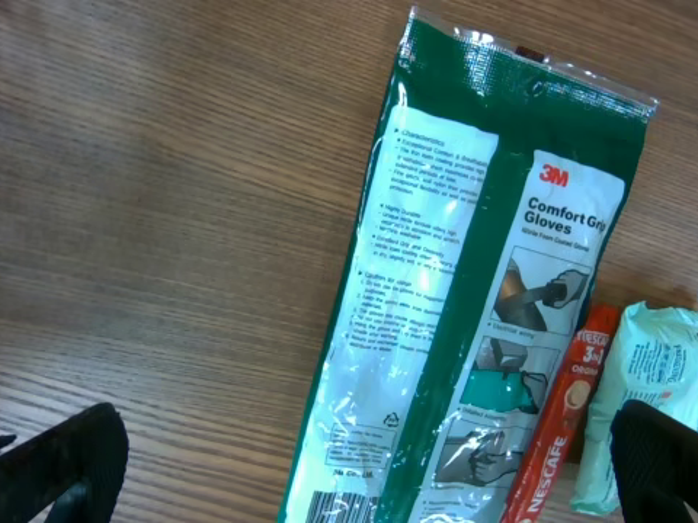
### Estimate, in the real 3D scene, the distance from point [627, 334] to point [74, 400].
28 cm.

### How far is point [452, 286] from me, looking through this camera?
23 cm.

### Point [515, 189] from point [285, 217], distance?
11 cm.

